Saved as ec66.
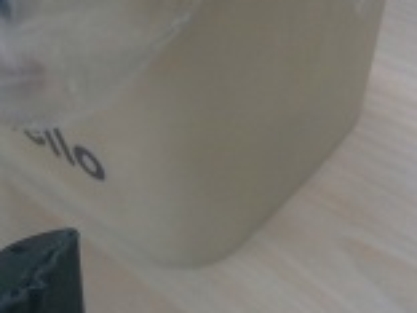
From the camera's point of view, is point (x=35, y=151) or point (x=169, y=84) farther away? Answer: That's point (x=35, y=151).
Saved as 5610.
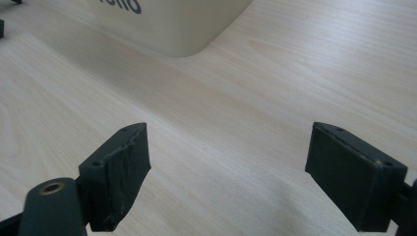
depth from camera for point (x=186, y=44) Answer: Estimated at 18.5 centimeters.
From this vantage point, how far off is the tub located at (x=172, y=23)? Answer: Its depth is about 16.8 centimeters.
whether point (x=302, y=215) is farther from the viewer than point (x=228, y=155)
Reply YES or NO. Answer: NO
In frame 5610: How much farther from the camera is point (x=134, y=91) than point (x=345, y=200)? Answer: 10.3 centimeters farther.
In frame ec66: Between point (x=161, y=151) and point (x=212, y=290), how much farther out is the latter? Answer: About 3.7 centimeters.
